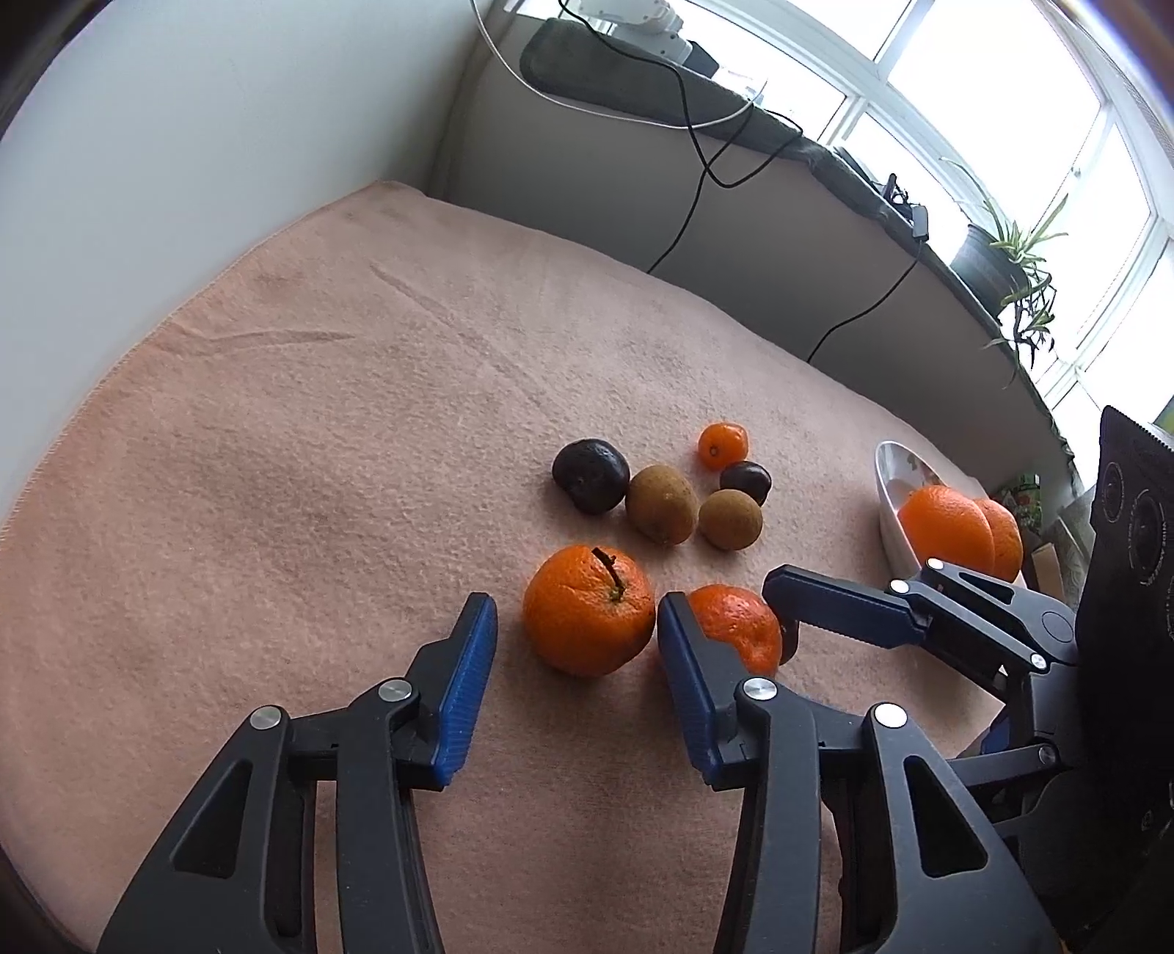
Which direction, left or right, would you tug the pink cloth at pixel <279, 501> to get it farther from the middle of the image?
left
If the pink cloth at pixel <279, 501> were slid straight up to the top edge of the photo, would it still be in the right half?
no
